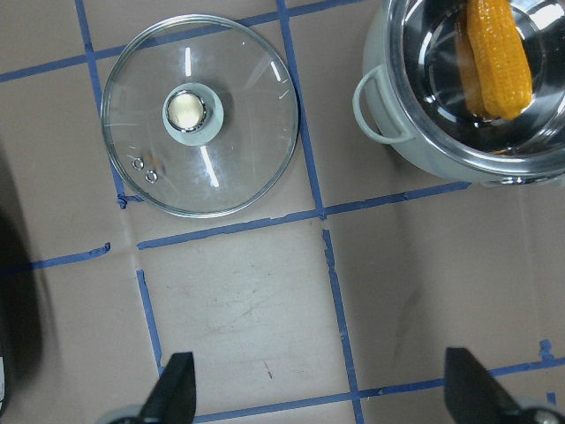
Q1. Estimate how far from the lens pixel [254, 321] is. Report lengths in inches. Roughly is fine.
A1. Roughly 20 inches.

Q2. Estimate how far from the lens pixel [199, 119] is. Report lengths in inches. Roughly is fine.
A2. Roughly 17 inches.

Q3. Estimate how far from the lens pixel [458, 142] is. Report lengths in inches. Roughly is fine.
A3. Roughly 14 inches.

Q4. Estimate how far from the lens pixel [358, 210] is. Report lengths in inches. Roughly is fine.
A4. Roughly 20 inches.

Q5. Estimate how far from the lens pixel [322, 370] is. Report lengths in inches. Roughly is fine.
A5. Roughly 20 inches.

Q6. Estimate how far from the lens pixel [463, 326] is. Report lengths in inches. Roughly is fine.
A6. Roughly 20 inches.

